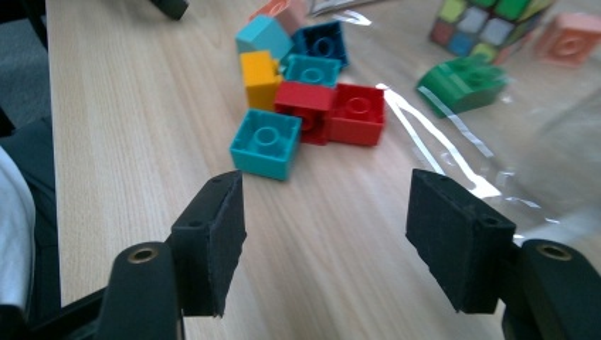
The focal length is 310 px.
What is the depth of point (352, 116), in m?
0.183
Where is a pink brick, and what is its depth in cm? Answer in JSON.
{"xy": [570, 38], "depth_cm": 22.1}
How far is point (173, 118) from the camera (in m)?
0.207
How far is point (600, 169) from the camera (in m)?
0.185
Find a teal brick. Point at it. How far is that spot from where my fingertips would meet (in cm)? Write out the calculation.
Where the fingertips would meet: pixel (324, 188), depth ≈ 11.2 cm
Teal brick: pixel (267, 143), depth ≈ 17.8 cm
Ahead = object depth − fingertip depth = 17.8 − 11.2 = 6.6 cm
Right of the fingertips ≈ -2.8 cm
Down from the fingertips ≈ -2.2 cm
Straight-line distance = √(ahead² + right² + down²) = √(6.6² + (-2.8)² + (-2.2)²) = 7.5 cm
